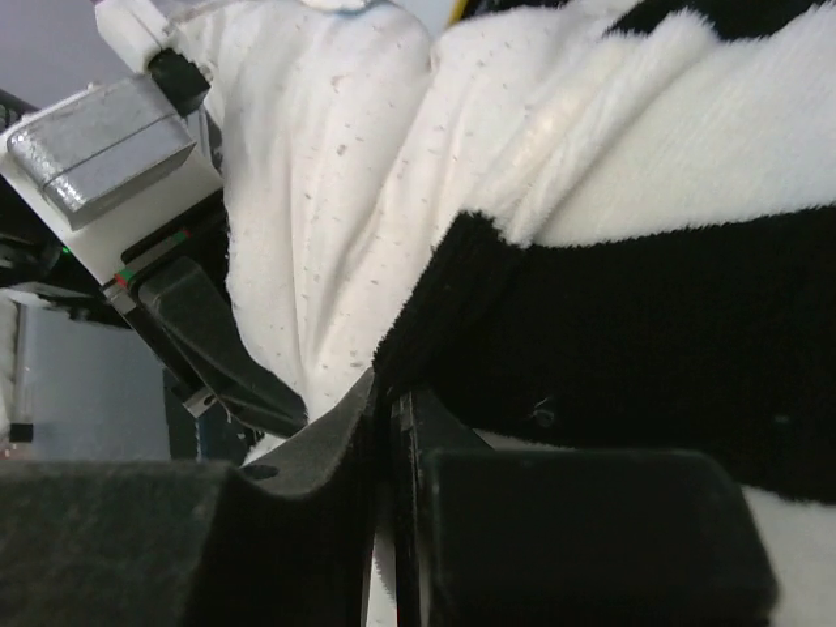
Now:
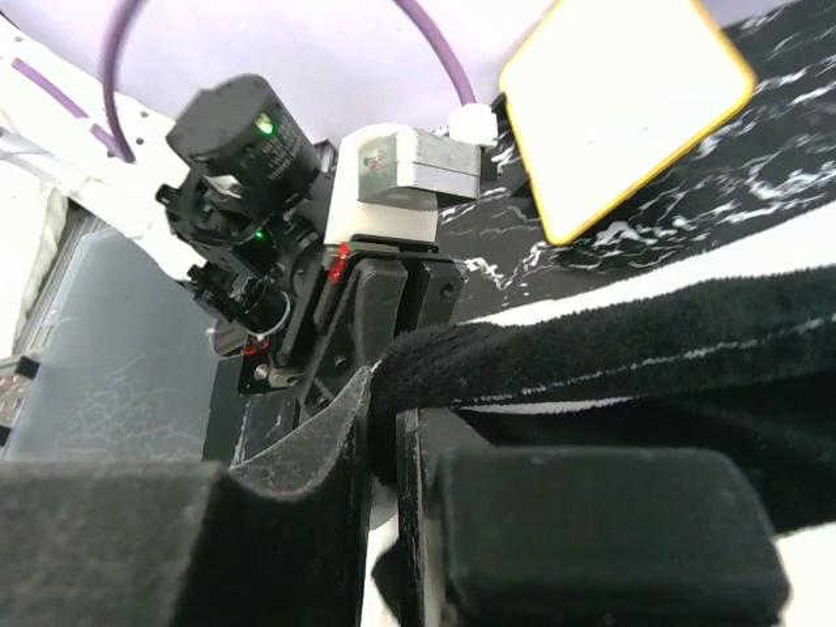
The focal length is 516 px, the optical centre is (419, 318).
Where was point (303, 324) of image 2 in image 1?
moved
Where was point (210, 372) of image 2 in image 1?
[160, 386]
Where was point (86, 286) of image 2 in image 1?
[47, 334]
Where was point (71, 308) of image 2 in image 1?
[41, 361]
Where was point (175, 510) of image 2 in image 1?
on the gripper
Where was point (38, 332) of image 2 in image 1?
[25, 393]
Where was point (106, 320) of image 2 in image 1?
[69, 363]
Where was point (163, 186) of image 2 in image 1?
out of view
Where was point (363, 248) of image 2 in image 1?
moved
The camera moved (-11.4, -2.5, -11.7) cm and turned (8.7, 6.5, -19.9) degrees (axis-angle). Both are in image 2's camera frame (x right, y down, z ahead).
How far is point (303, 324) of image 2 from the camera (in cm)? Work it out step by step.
Match in image 1: it moved, so can't triangulate
Estimated depth ≈ 25.8 cm
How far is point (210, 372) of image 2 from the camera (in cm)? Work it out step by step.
Match in image 1: (160, 386)
Lens distortion: small
Corrected for the turn = (160, 386) rotated by (-8.7, -6.5, 19.9) degrees = (54, 361)
Disparity in x = 54 − 210 = -156 px
Pixels from centre = 54 − 419 = -365 px
Depth = (focal length × move right − pixels from centre × move ahead) ÷ disparity = (516 × (-11.4) − (-365) × (-11.7)) ÷ (-156) = (-5882.4 − 4270.5) ÷ (-156) = -10152.9 ÷ (-156) = 65.1 cm
